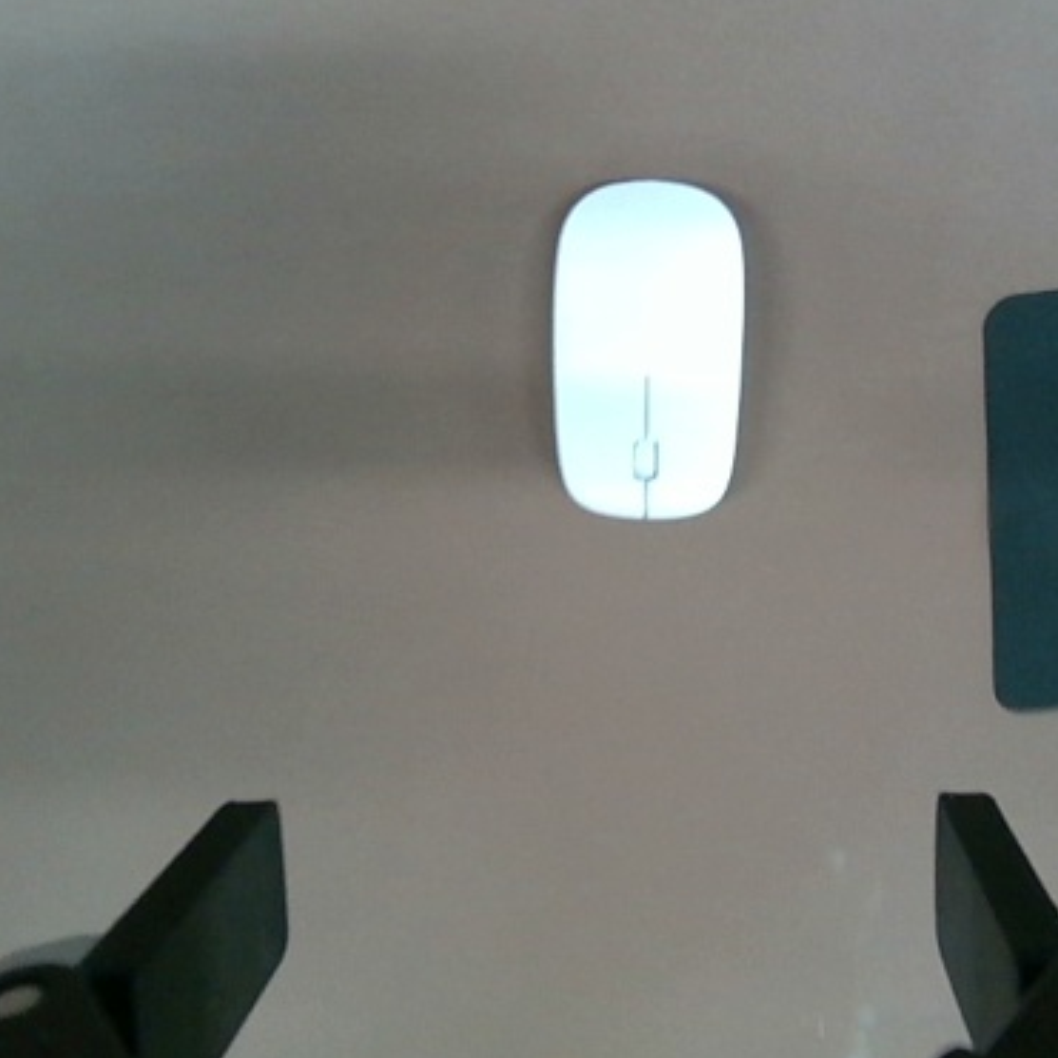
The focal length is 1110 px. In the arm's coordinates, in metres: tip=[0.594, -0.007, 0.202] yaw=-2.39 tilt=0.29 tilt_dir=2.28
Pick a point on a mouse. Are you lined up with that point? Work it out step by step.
Mouse: pixel (648, 317)
Where the gripper would land: (656, 361)
Gap right in the picture ~ -0.002 m
Gap up in the picture ~ 0.014 m
Picture right, in the arm's axes = (cos(yaw), sin(yaw)) = (cos(-2.39), sin(-2.39)) = (-0.731, -0.683)
Picture up, in the arm's axes = (-sin(yaw), cos(yaw)) = (0.683, -0.731)
Move = gap right * picture right + gap up * picture up = -0.002 * (-0.731, -0.683) + 0.014 * (0.683, -0.731) = (0.011, -0.009) m
Goal = tip + move = (0.594, -0.007) + (0.011, -0.009) = (0.605, -0.016) m
Distance to move = sqrt(0.011**2 + (-0.009)**2) = 0.014 m
Lined up (within 0.02 m)? 0.014 < 0.02, so yes
